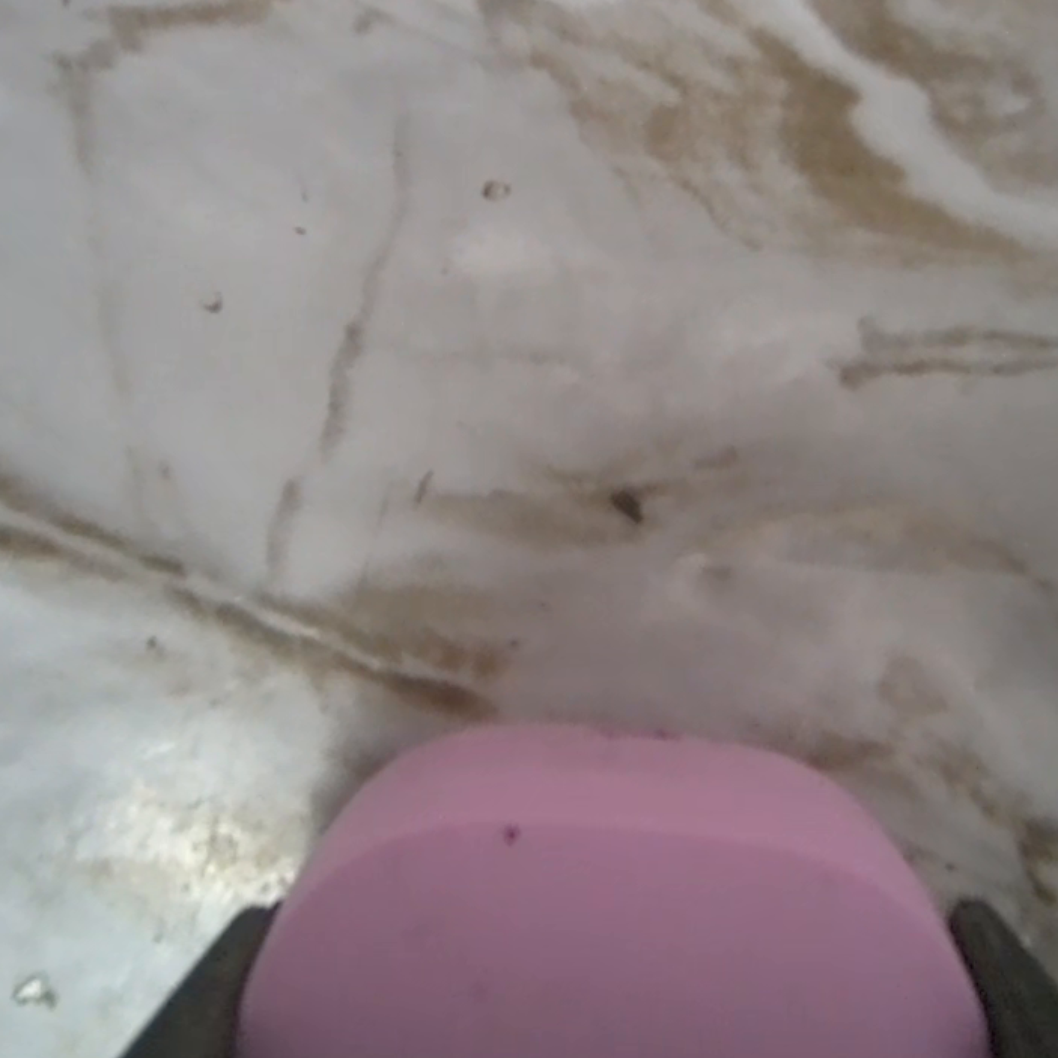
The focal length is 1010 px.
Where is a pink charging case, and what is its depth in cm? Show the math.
Location: (613, 1040)
Edge pixels: (243, 1009), (978, 1009)
Size in the image = 978 - 243 = 735 px
Actual size ≈ 5.6 cm
Depth = focal length * actual size / size in the image = 1010 * 5.6 / 735 = 7.7 cm
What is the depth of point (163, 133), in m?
0.097
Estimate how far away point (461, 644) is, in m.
0.101
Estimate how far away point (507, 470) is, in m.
0.099
